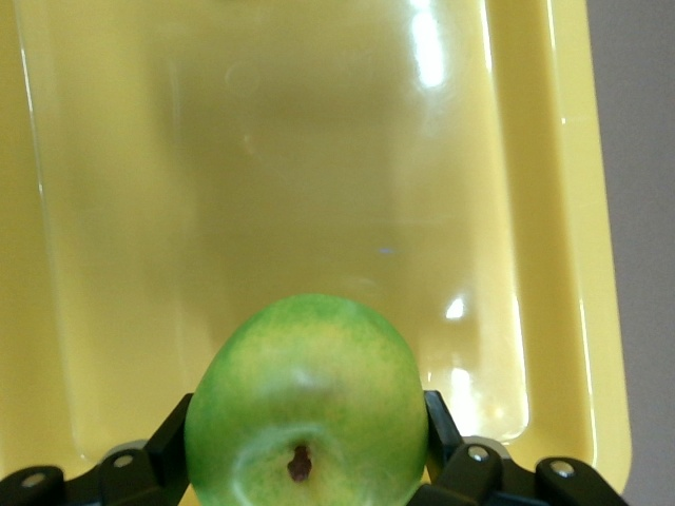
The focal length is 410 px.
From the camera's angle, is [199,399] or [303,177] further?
[303,177]

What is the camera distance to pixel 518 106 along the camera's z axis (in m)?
0.16

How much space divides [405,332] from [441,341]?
0.01 metres

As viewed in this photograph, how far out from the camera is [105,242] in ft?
0.63

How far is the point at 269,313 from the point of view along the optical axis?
130mm

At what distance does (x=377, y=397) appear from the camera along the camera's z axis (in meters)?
0.11

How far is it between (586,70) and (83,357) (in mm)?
243

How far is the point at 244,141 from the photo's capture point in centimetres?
18.4

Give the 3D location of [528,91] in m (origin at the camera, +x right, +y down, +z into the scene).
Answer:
(0.071, -0.062, 0.153)

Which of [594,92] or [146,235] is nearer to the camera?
[594,92]

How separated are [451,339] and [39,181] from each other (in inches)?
8.13

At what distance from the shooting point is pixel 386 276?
0.576 ft

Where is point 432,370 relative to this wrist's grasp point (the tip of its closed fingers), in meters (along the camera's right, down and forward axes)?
(0.050, -0.011, 0.008)

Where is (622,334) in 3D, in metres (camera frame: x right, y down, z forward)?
(0.115, 0.033, 0.165)

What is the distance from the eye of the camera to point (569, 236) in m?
0.14

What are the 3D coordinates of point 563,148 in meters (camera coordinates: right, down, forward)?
(0.077, -0.037, 0.140)

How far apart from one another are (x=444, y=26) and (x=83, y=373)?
0.23 meters

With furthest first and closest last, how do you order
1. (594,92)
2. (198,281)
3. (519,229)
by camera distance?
(198,281), (519,229), (594,92)

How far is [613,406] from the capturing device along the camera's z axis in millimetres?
138

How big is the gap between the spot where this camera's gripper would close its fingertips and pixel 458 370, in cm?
6.2

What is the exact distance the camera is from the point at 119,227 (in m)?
0.19

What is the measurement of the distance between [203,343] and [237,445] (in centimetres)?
8.6

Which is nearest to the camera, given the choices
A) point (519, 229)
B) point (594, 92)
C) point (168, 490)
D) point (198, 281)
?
point (168, 490)

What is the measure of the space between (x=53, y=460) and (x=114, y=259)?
0.10 m

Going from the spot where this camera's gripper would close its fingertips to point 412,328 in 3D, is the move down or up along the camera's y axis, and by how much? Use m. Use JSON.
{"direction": "up", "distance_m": 0.028}

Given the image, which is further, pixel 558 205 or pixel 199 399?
pixel 558 205

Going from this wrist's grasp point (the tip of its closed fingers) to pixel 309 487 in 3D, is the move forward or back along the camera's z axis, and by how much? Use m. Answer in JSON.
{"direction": "back", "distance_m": 0.050}
